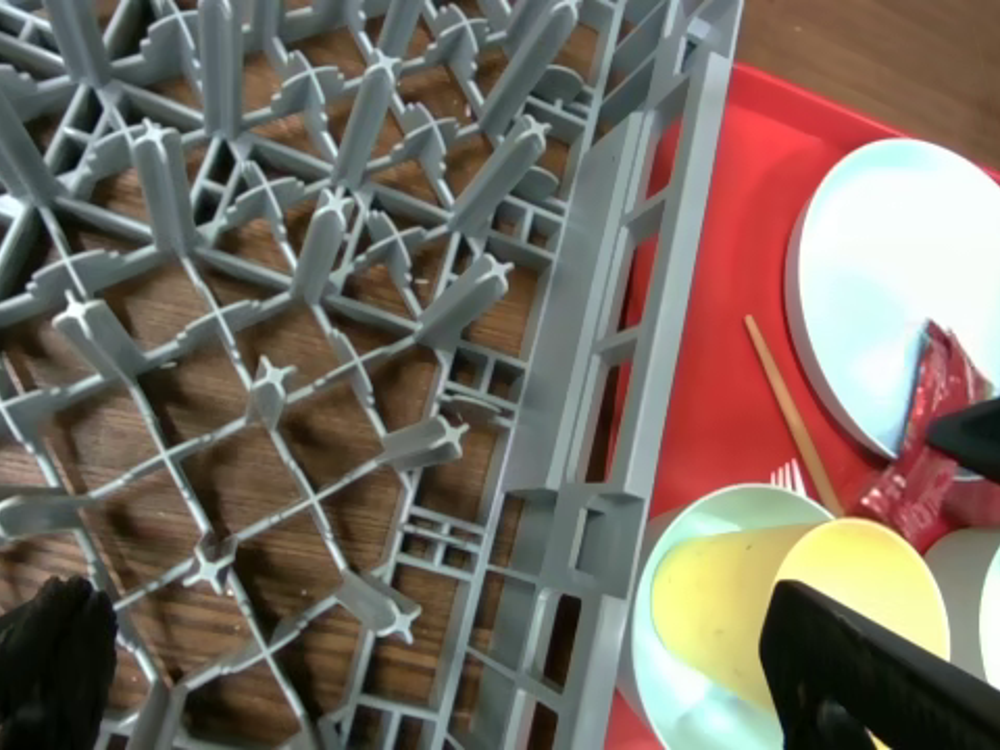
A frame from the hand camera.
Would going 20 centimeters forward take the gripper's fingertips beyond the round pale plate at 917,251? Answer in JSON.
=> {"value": false}
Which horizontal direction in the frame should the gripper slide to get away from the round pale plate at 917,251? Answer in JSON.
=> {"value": "left"}
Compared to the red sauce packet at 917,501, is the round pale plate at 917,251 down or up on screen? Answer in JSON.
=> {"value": "up"}
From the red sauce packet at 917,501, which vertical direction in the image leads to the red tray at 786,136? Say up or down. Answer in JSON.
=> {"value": "up"}
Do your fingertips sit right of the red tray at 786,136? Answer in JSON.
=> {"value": false}
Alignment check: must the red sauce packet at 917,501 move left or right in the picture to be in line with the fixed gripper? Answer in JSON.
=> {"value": "left"}
